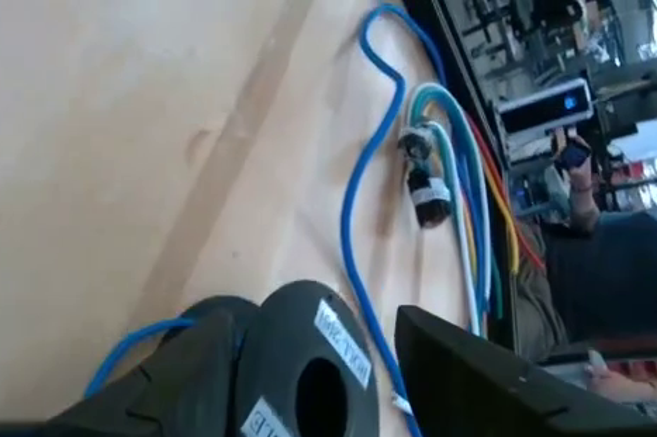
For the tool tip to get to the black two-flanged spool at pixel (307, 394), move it 0.1 inches left, 0.7 inches down and 0.1 inches back.
